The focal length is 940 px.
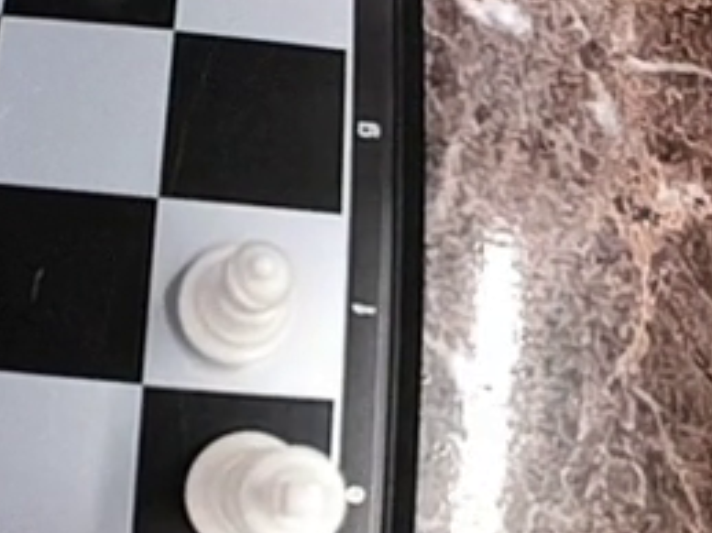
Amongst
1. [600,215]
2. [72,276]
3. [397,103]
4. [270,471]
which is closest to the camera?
[270,471]

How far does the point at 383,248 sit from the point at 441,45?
0.177 ft

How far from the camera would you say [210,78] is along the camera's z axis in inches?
6.38

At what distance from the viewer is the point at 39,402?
0.470ft

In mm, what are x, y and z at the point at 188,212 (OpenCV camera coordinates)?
(-28, -9, 156)

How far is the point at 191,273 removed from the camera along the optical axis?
0.149 meters

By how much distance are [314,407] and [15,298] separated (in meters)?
0.052

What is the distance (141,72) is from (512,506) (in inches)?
4.17

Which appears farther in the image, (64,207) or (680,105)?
(680,105)

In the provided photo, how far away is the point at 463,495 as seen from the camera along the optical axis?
0.174m

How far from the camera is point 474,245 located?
0.185m

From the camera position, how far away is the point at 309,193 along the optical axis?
16.1 centimetres

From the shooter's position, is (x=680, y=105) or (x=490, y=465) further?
(x=680, y=105)

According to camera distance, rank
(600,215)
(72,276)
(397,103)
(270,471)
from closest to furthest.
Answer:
(270,471), (72,276), (397,103), (600,215)

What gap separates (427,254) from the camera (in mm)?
167

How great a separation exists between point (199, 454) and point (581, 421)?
78mm

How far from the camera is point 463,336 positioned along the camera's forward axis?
18.1 cm

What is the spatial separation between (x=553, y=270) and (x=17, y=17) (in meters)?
0.114

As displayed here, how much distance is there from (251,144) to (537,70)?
0.071 metres

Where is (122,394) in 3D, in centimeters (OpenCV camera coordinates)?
(-3.7, 2.1, 14.7)

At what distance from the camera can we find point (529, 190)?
19.1 centimetres

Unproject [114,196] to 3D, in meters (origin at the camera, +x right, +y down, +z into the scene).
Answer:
(-0.040, -0.012, 0.153)

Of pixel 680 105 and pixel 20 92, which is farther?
pixel 680 105
